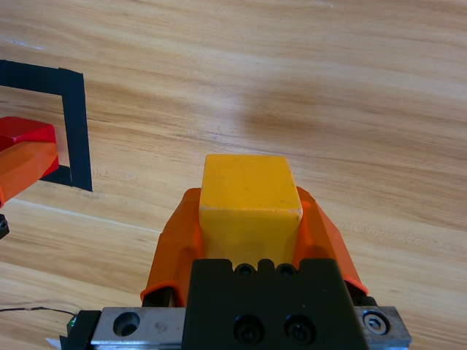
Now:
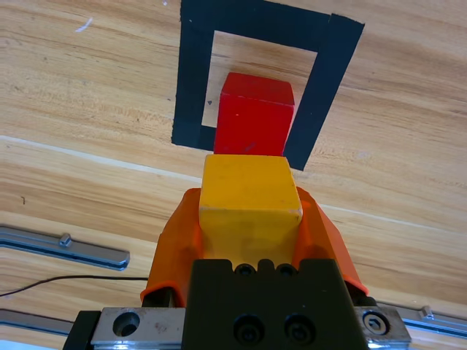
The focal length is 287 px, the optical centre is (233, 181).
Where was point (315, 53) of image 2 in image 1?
[60, 96]
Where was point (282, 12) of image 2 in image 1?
[27, 69]
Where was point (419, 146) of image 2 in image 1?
[168, 166]
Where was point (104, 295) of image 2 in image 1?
out of view
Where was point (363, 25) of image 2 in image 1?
[81, 74]
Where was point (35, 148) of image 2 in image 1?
out of view
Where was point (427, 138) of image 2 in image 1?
[170, 159]
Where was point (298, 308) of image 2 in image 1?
on the gripper
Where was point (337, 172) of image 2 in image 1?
[118, 192]
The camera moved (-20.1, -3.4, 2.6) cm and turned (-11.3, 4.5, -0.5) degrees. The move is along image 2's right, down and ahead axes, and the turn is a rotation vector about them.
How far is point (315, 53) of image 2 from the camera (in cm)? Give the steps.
Same point in image 1: (60, 96)
Lens distortion: small
Without the rotation = (60, 96) rotated by (11.3, -4.5, 0.5) degrees = (11, 21)
Parallax in x = 11 - 315 = -304 px
Pixels from centre = 11 - 233 = -222 px
Depth = (focal length × move right - pixels from centre × move ahead) / parallax = (287 × (-20.1) - (-222) × 2.6) / (-304) = (-5768.7 - (-577.2)) / (-304) = -5191.5 / (-304) = 17.1 cm
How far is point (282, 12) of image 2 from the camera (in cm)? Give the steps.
Same point in image 1: (27, 69)
Lens distortion: small
Without the rotation = (27, 69) rotated by (11.3, -4.5, 0.5) degrees = (-34, -16)
Parallax in x = -34 - 282 = -316 px
Pixels from centre = -34 - 233 = -267 px
Depth = (focal length × move right - pixels from centre × move ahead) / parallax = (287 × (-20.1) - (-267) × 2.6) / (-316) = (-5768.7 - (-694.2)) / (-316) = -5074.5 / (-316) = 16.1 cm
